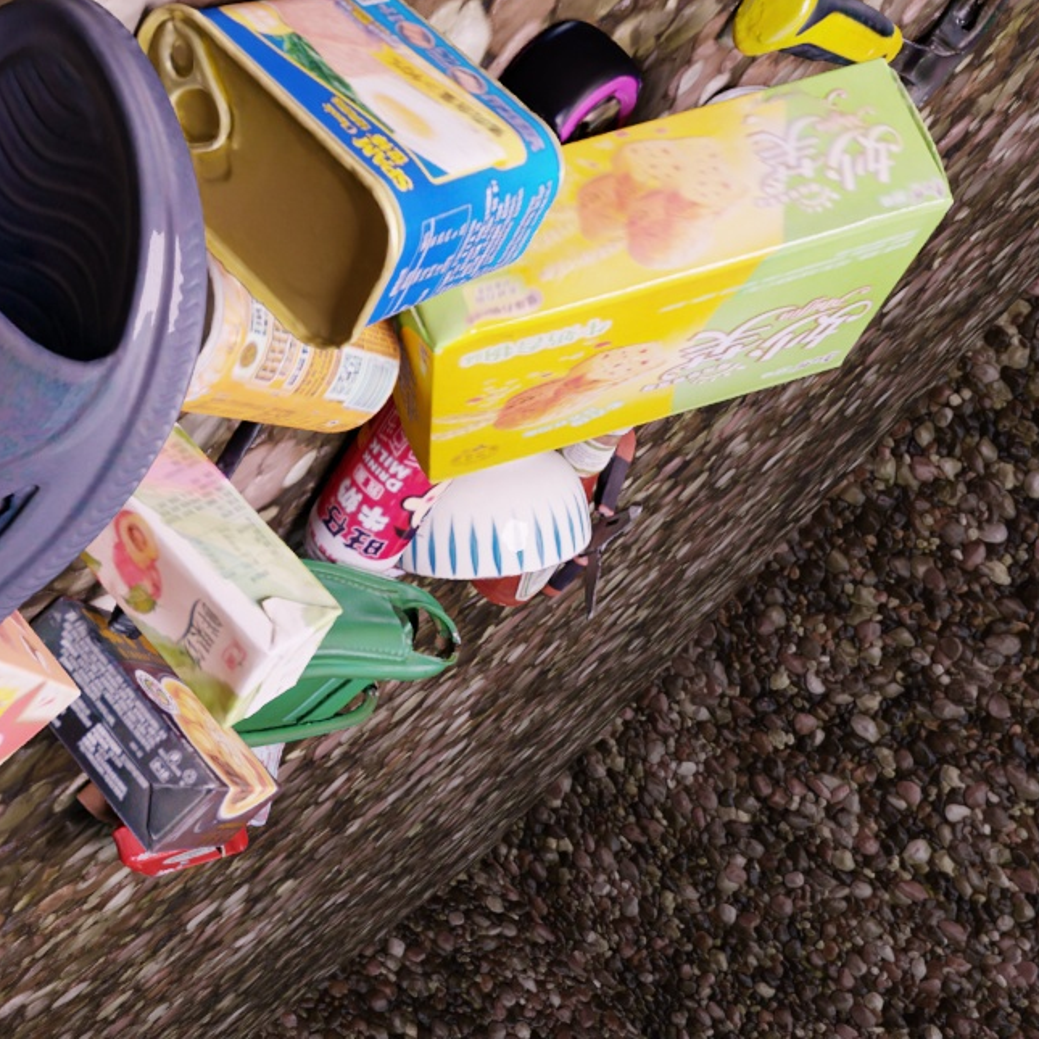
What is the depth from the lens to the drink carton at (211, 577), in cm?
52.9
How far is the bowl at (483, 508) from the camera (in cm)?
82.2
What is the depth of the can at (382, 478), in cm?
74.8
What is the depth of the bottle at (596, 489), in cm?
102.3
